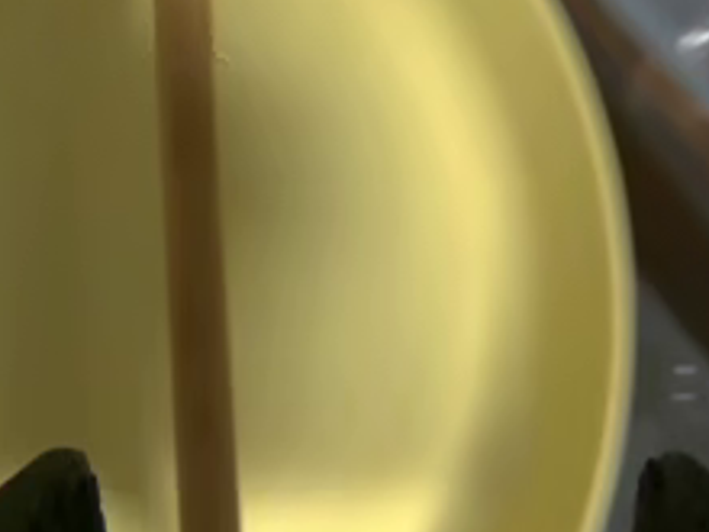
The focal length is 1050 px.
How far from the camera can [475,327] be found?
0.530 feet

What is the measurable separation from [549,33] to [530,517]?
0.070 metres

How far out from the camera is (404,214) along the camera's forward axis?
16.2cm

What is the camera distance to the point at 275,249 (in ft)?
0.523

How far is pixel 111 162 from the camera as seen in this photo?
158 millimetres

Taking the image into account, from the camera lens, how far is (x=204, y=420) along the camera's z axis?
0.476 feet

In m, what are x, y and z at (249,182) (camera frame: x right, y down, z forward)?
(-0.016, -0.013, 0.160)

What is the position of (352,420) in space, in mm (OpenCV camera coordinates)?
(0, 23, 159)

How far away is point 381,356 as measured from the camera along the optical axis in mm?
161

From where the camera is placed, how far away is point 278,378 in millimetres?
158

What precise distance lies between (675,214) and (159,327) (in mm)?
84

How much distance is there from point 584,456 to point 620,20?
71 millimetres

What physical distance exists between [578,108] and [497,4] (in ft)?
0.064

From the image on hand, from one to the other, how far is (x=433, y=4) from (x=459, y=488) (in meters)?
0.073

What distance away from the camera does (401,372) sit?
161mm

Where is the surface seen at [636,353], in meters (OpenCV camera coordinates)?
(0.045, 0.014, 0.170)

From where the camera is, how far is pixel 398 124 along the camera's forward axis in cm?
16.1

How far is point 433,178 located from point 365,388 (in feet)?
0.109

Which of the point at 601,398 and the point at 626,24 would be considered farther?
the point at 626,24
